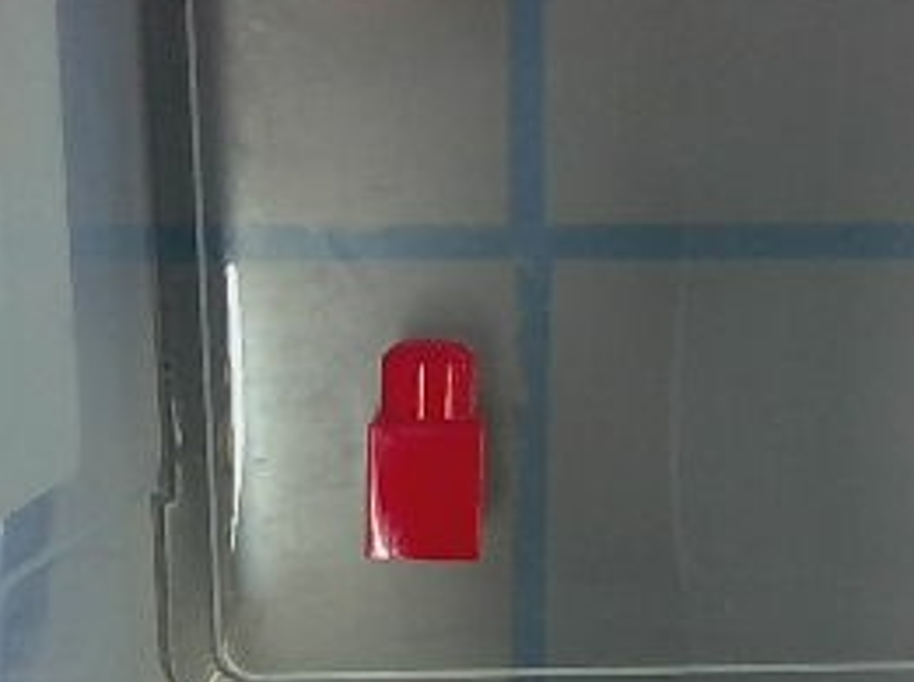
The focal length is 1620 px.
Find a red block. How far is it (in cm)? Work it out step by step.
Position in the image: (425, 442)
Edge pixels: (427, 341), (427, 557)
Span in pixels = 557 - 341 = 216 px
Actual span ≈ 5.9 cm
Distance from the camera = focal length · actual span / span in pixels = 1620 · 5.9 / 216 = 44.2 cm
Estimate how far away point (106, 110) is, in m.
0.418
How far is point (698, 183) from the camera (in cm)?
45.2
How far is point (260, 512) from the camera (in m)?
0.472
